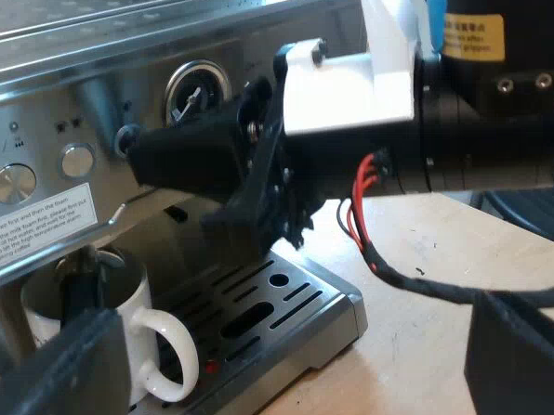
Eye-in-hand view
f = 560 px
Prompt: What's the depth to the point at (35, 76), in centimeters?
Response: Around 23.8 centimeters.

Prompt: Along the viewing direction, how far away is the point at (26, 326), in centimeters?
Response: Roughly 40.0 centimeters.

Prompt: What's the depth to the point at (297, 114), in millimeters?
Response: I'd say 219 millimeters.

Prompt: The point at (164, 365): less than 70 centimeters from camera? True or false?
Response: True

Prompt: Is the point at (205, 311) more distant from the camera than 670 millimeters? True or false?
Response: False

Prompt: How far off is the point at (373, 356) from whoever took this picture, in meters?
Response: Maybe 0.522 meters.

